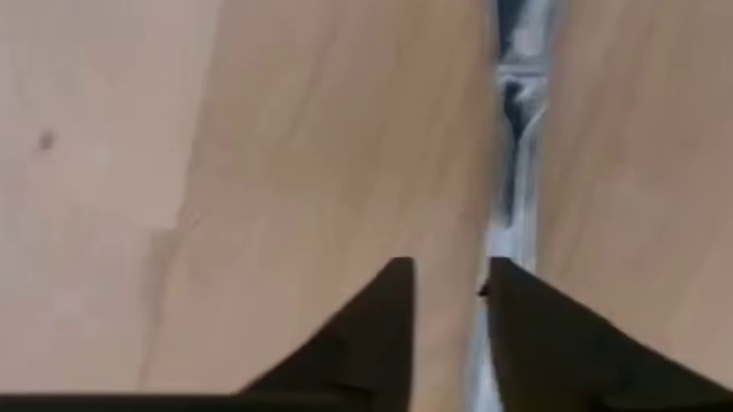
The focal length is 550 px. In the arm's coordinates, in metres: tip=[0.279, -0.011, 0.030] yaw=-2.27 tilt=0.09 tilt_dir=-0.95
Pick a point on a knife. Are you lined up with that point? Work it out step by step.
Knife: at (513, 101)
Where the gripper would land: (442, 224)
Error right in the picture ≈ 0.017 m
Error up in the picture ≈ 0.033 m
Picture right, in the arm's axes = (cos(yaw), sin(yaw)) = (cos(-2.27), sin(-2.27)) = (-0.644, -0.765)
Picture up, in the arm's axes = (-sin(yaw), cos(yaw)) = (0.765, -0.644)
Move = error right × picture right + error up × picture up = 0.017 × (-0.644, -0.765) + 0.033 × (0.765, -0.644) = (0.014, -0.034) m
Target = tip + move = (0.279, -0.011) + (0.014, -0.034) = (0.293, -0.045) m
Length of the move = √(0.014² + (-0.034)²) = 0.037 m
Lined up (within 0.02 m)? 0.037 ≥ 0.02, so no
